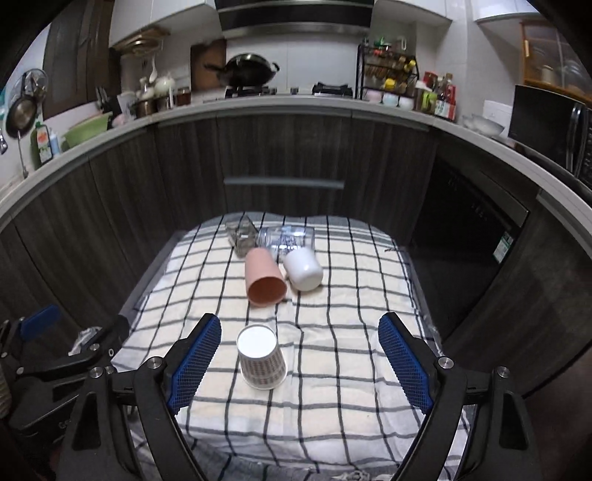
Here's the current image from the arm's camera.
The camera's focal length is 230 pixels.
The spot at (402,152) sits 87 cm from the camera.
The distance from the camera to the spot at (245,123) is 86 cm.
From the lens, the spot at (171,138) is about 90 cm away.
Between the spot at (429,410) and the spot at (181,134), the one more in the foreground is the spot at (429,410).
Looking through the camera, the spot at (419,297) is about 97 cm away.
The camera sees the spot at (296,65) at a depth of 107 cm.
